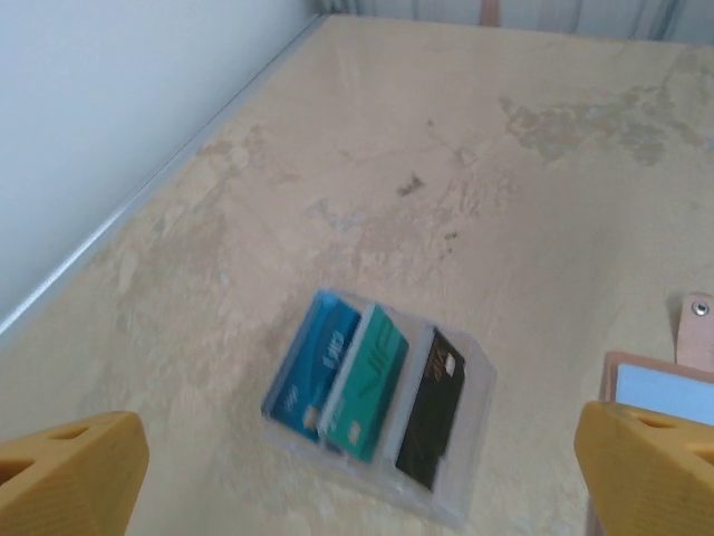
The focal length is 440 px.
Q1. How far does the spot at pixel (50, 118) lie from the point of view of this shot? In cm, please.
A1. I'd estimate 45.6 cm.

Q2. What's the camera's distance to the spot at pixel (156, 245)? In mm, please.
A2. It's roughly 438 mm from the lens.

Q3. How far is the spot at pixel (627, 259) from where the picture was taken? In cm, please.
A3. Close to 34.5 cm.

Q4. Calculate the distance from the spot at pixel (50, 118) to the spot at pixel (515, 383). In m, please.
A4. Straight line: 0.518 m.

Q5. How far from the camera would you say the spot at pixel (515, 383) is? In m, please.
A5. Its depth is about 0.301 m.

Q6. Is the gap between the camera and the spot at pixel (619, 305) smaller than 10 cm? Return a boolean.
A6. False

